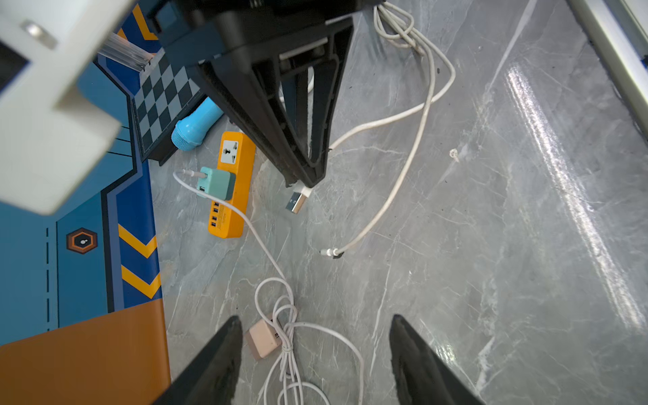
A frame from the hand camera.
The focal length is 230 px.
To center the blue toy microphone on the tool axis, the gripper moves 22.1cm to the left and 1.2cm up.
From the hand's current position, the orange power strip is to the left.
Moving straight along its axis, the tool tip reaches the level of the blue toy microphone after 35.2cm.
The forward offset of the orange power strip from the gripper's fingertips along the tool axis is 28.9cm.
